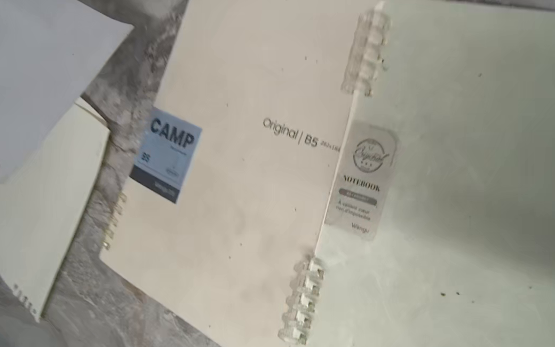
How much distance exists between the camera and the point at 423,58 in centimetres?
20.9

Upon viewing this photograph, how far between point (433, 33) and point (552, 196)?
0.107m

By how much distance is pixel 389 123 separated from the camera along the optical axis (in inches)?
8.40

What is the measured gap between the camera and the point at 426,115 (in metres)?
0.204

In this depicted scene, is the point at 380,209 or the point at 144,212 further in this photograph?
the point at 144,212

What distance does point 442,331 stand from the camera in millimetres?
185

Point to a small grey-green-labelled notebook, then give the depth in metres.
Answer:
(511, 182), 0.179 metres

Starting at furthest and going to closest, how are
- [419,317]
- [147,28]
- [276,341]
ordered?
[147,28] > [276,341] > [419,317]

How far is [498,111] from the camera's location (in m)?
0.186

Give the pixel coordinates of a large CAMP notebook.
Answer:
[261,97]

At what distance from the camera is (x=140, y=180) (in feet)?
0.995

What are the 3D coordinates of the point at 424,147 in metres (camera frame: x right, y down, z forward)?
(0.086, -0.014, 0.202)

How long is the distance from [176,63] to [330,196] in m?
0.165

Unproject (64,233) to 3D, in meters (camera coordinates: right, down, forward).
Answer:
(-0.186, 0.050, 0.339)

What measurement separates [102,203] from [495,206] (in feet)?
0.979

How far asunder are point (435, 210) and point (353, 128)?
0.068m

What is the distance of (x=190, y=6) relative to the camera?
0.301 m

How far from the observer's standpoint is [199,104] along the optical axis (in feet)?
0.929

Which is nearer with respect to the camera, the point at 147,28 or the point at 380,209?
the point at 380,209
